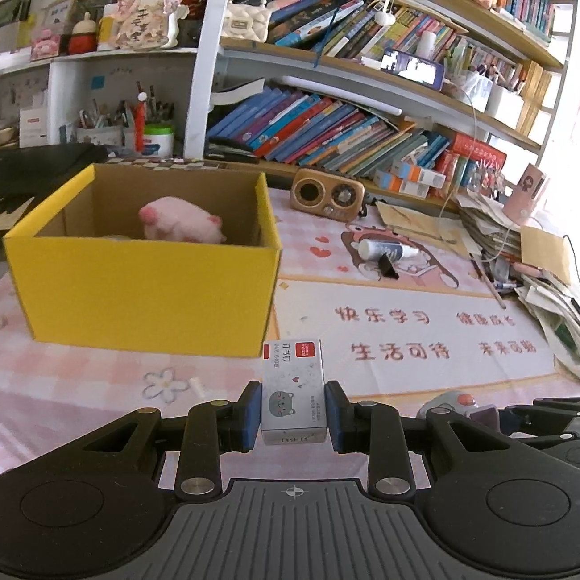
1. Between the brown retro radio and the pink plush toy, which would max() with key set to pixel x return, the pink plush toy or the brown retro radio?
the brown retro radio
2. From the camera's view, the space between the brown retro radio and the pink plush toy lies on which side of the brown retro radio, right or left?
left
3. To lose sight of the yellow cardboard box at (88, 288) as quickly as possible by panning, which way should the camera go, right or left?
right
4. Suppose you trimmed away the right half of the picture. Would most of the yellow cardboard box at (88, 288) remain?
yes
